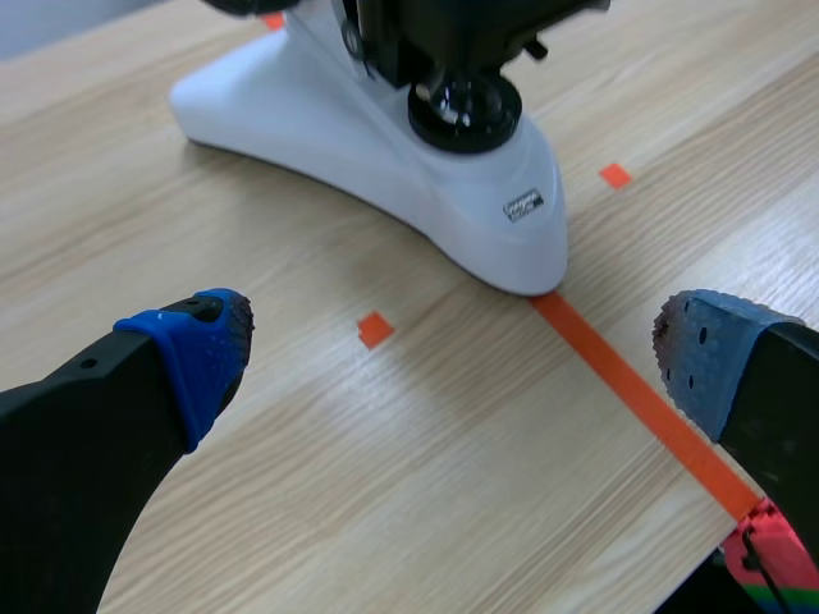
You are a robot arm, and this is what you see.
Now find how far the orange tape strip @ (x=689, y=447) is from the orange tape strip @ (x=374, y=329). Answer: About 0.195 meters
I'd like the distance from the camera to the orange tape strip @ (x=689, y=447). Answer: About 0.282 meters
